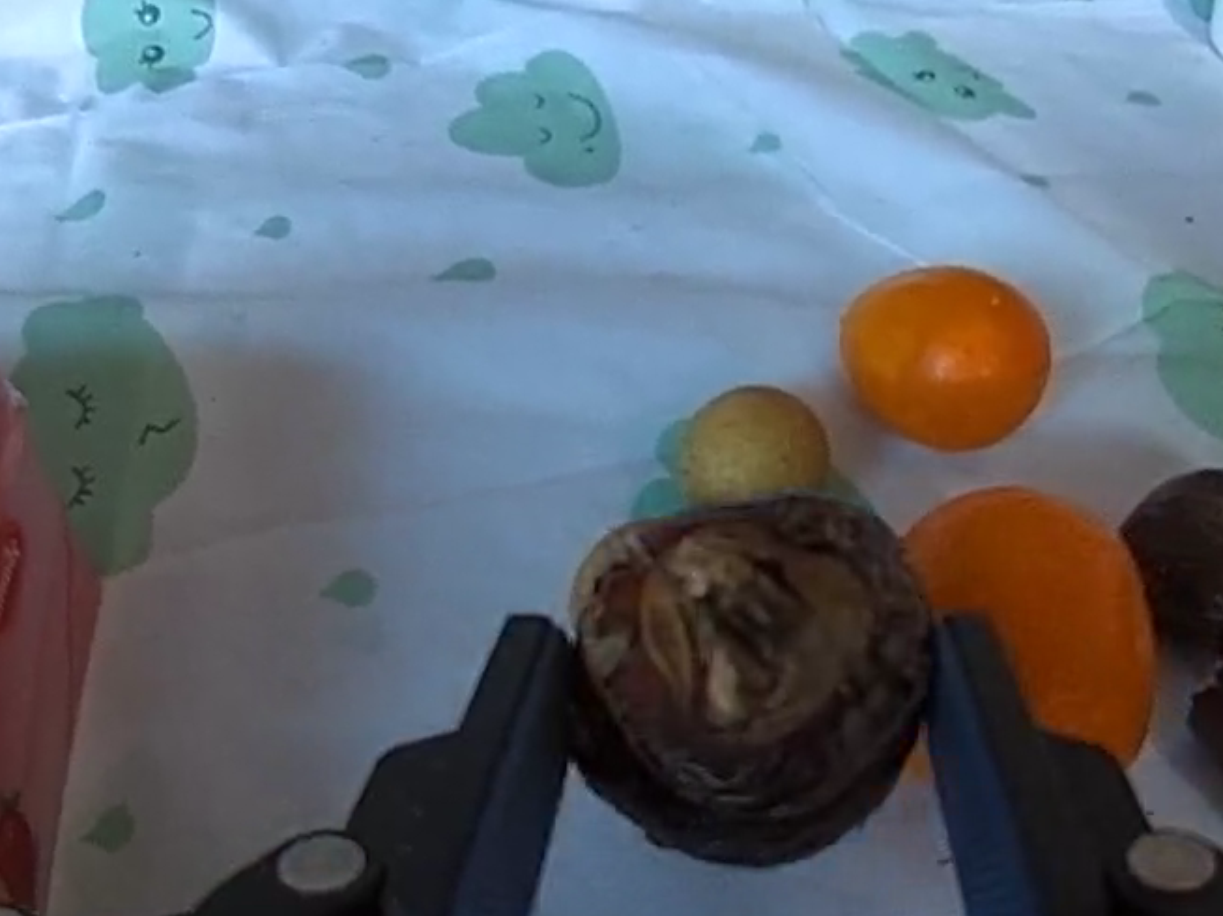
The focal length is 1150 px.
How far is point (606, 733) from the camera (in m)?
0.109
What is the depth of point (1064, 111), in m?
0.343
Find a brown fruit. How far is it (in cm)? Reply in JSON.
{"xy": [754, 645], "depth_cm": 10.7}
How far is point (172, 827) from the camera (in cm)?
13.8
